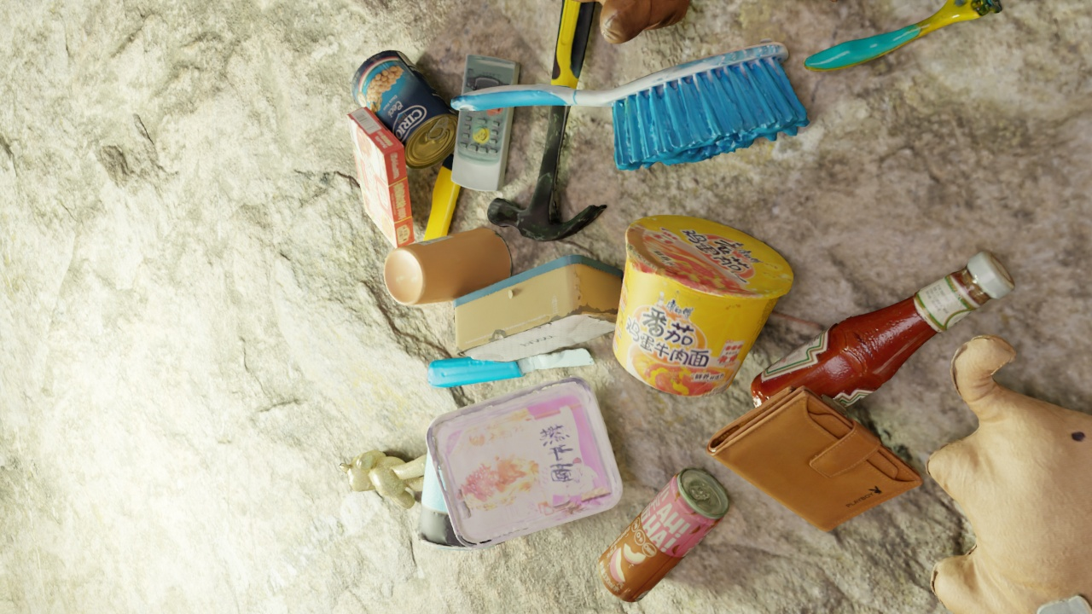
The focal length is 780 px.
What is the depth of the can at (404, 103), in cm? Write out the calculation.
Edges: (367, 59), (447, 157)
Actual size ≈ 13.6 cm
Apparent size = √((447 - 367)² + (157 - 59)²) = 127 px
Distance = focal length · actual size / apparent size = 780 · 13.6 / 127 = 83.5 cm
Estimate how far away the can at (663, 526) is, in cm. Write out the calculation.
Edges: (716, 479), (609, 591)
Actual size ≈ 14.7 cm
Apparent size = √((716 - 609)² + (591 - 479)²) = 155 px
Distance = focal length · actual size / apparent size = 780 · 14.7 / 155 = 74.0 cm
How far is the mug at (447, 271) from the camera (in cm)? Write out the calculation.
Edges: (385, 284), (510, 254)
Actual size ≈ 13.4 cm
Apparent size = √((510 - 385)² + (284 - 254)²) = 129 px
Distance = focal length · actual size / apparent size = 780 · 13.4 / 129 = 81.0 cm
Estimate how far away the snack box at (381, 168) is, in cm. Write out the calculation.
Edges: (370, 110), (390, 244)
Actual size ≈ 14.8 cm
Apparent size = √((390 - 370)² + (244 - 110)²) = 135 px
Distance = focal length · actual size / apparent size = 780 · 14.8 / 135 = 85.5 cm
